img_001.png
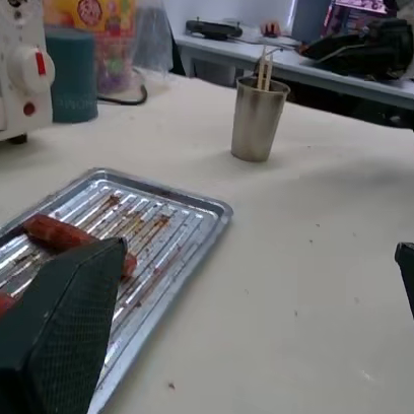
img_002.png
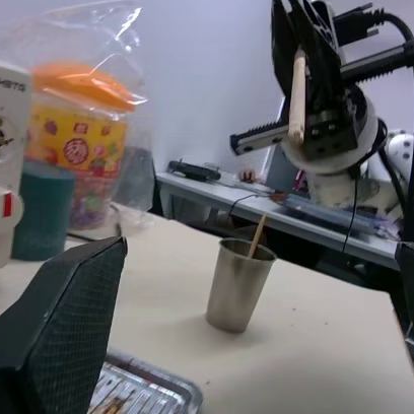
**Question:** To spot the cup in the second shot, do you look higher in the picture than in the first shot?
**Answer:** no

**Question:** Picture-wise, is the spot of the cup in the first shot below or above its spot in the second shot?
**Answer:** above

